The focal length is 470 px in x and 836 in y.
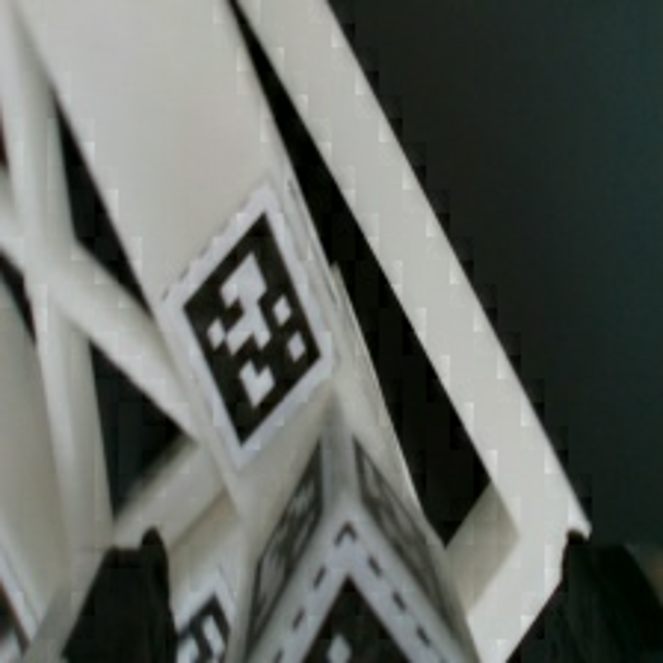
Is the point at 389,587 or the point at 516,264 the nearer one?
the point at 389,587

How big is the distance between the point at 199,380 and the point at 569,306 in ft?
0.532

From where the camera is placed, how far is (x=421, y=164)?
0.187 meters

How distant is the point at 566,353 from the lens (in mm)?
202

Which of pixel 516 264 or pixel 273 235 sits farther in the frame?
pixel 516 264

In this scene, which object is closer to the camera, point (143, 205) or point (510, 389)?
point (143, 205)

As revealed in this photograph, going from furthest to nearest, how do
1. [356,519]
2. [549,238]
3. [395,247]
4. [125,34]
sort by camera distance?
[549,238] > [395,247] > [125,34] > [356,519]

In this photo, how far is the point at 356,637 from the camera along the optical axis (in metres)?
0.070

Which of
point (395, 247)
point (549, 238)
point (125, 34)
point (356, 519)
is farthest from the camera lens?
point (549, 238)

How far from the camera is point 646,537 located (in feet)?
0.710

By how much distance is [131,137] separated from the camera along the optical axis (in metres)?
0.095

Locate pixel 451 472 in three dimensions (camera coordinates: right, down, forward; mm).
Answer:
(51, 36, 206)

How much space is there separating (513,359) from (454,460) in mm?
35

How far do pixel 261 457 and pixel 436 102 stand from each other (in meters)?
0.120

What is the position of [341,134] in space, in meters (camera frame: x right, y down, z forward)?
(0.002, -0.035, 0.153)

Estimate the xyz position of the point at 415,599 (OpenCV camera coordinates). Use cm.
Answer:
(1.2, 2.3, 7.1)

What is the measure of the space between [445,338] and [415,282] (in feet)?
0.051

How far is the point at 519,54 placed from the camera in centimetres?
18.4

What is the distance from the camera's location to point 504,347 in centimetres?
20.0

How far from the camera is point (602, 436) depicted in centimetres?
20.8

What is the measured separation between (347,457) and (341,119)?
86 mm

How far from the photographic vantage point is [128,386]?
0.630 ft

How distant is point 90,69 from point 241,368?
0.148 ft
